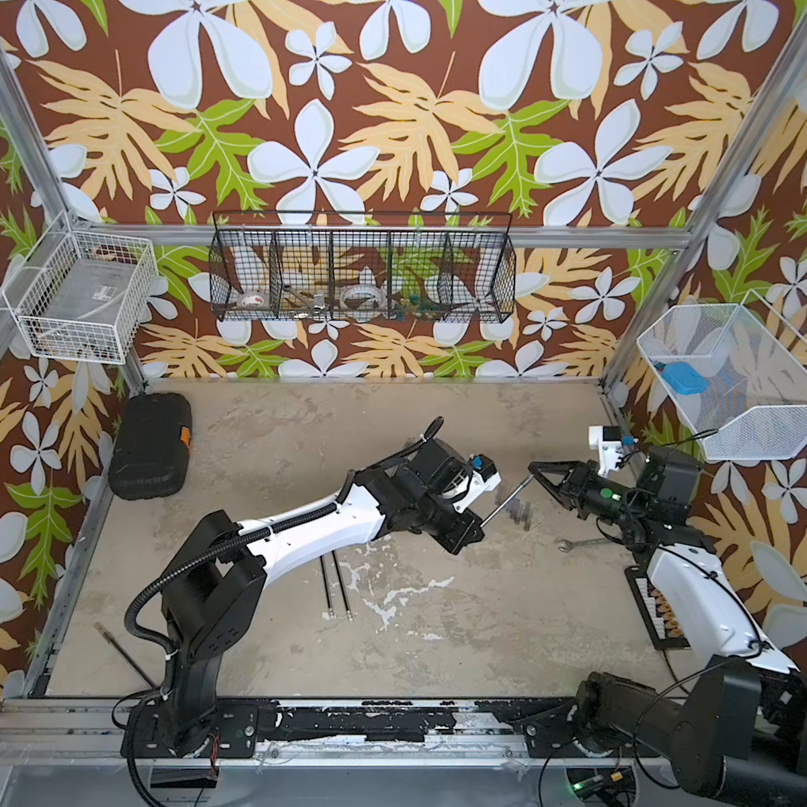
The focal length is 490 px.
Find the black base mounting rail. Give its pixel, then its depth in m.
(534, 729), 0.755 m
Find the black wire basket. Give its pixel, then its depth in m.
(435, 267), 0.992 m
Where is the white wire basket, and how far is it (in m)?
(89, 297), 0.869 m
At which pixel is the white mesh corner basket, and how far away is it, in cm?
(768, 391), 78.7 cm
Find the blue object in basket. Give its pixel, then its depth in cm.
(686, 380), 86.9 cm
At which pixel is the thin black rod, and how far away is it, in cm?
(99, 626), 86.1 cm
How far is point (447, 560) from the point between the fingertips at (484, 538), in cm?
15.5
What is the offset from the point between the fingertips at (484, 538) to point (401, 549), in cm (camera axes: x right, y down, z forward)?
-11.9, 5.5, 14.9
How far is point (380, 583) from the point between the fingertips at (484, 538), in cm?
21.9
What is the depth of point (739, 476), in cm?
85.2
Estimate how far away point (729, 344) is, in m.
0.875
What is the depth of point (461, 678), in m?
0.811
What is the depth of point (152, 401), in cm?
109.9
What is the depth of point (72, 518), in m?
0.993
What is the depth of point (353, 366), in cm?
124.2
